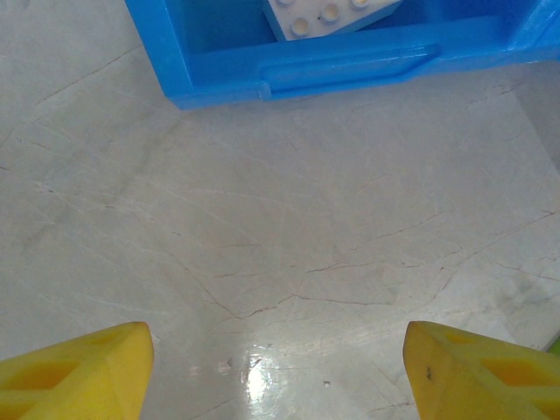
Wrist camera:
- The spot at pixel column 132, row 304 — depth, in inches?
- 7.7 in
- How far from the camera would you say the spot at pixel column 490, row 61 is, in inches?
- 6.1 in
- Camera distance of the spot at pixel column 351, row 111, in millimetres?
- 194 mm
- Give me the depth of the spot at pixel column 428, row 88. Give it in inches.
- 7.7 in
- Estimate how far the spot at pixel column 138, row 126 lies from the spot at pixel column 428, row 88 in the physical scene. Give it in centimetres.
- 16.4 cm
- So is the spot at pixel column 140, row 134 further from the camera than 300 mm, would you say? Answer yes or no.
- no
